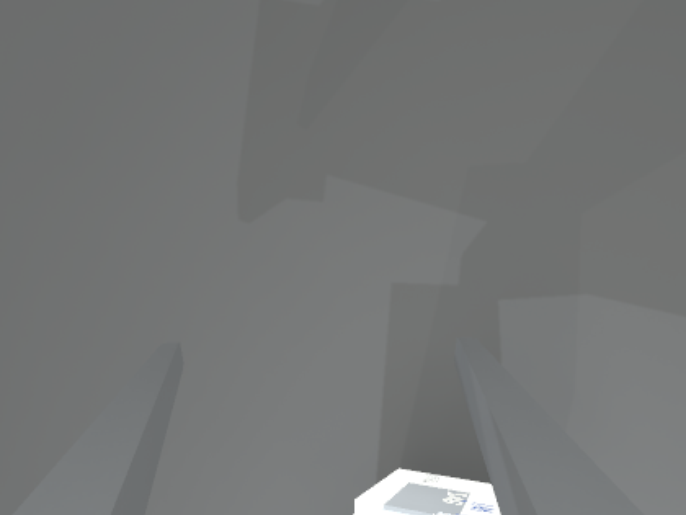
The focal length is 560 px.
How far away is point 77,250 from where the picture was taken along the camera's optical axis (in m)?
0.218

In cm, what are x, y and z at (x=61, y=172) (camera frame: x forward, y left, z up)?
(22.9, 11.8, 3.5)

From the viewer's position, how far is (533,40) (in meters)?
0.179

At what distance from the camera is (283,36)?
0.679ft

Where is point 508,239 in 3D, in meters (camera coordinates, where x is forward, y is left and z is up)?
(0.169, -0.048, 0.005)

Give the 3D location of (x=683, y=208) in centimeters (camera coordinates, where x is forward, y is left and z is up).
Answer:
(15.7, -9.0, 1.2)

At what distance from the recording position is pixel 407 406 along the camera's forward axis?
16.7cm

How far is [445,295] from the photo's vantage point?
0.560ft

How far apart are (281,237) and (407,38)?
0.078 meters

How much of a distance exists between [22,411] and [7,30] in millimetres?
175

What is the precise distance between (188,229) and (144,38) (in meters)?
0.086

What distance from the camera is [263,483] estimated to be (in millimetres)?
176

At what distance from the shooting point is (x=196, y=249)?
0.659ft

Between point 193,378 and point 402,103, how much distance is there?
0.383 feet

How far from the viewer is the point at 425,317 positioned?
171 millimetres

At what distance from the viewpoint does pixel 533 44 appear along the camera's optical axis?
7.02 inches
